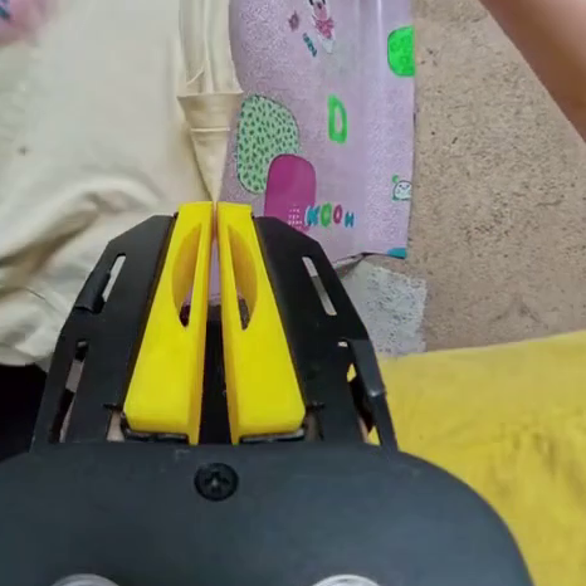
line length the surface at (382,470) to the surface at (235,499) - 24 mm
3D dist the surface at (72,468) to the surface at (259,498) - 31 mm
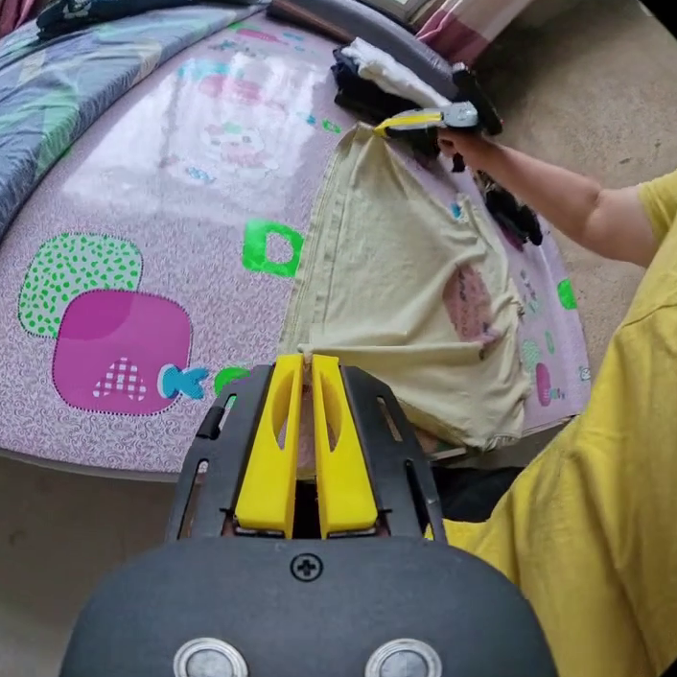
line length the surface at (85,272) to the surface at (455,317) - 535 mm
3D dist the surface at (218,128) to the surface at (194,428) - 453 mm
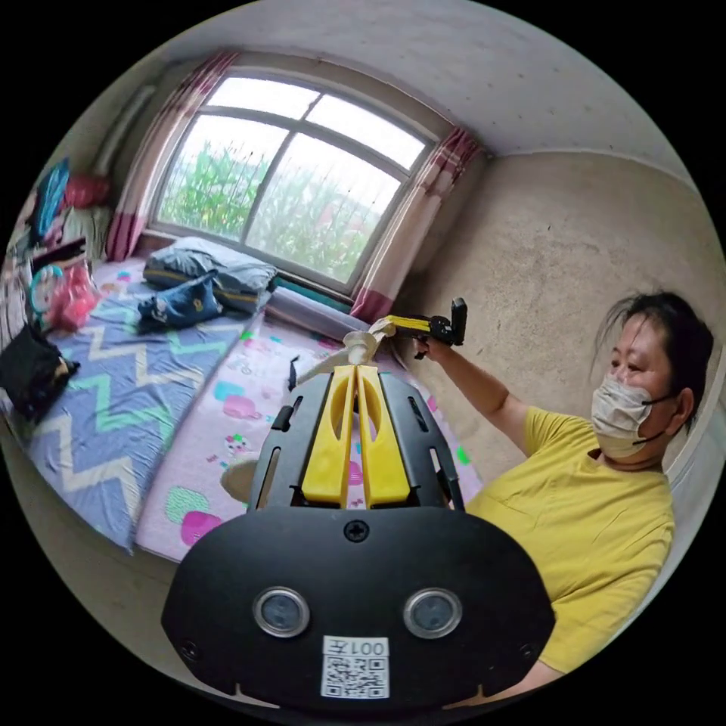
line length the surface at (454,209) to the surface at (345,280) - 1599 mm
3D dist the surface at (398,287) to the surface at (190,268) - 1854 mm
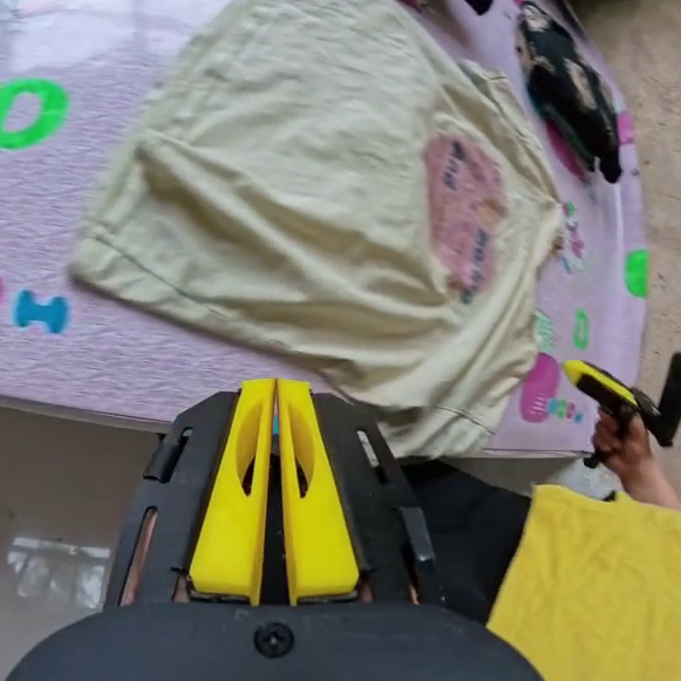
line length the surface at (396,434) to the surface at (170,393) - 244 mm
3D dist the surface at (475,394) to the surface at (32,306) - 499 mm
